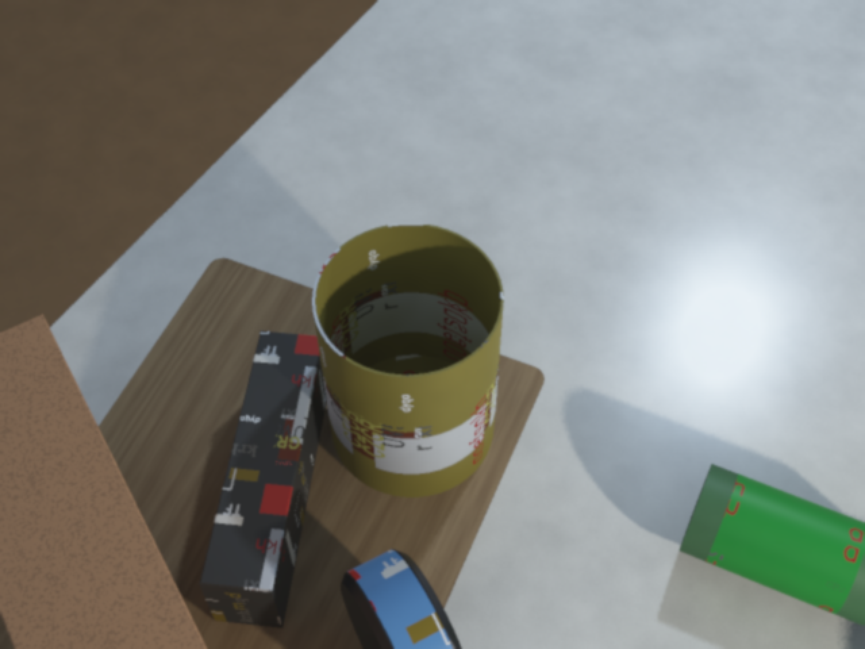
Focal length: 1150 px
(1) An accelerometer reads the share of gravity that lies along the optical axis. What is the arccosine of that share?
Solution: ~35 deg.
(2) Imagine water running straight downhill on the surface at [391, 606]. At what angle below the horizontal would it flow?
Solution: ~4 deg.
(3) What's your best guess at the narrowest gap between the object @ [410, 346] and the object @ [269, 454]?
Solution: ~0.2 in.
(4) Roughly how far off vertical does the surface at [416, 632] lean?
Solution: ~71 deg.
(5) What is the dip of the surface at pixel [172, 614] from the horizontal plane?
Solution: ~0 deg.
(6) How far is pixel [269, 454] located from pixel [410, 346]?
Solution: ~5.1 in.
